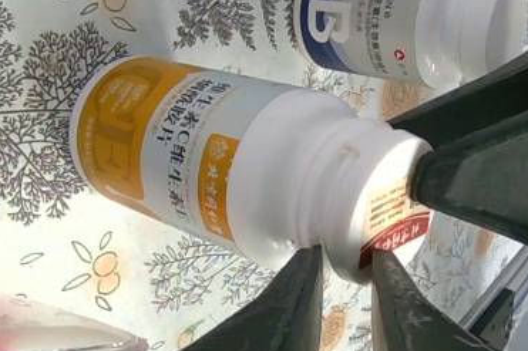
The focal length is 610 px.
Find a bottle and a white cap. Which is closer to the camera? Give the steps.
Bottle: at (236, 155), depth ≈ 15.0 cm
White cap: at (493, 14), depth ≈ 21.8 cm
Comparison: 15.0 < 21.8
Answer: bottle
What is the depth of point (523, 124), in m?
0.150
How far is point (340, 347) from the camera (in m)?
0.369
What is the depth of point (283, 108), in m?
0.153
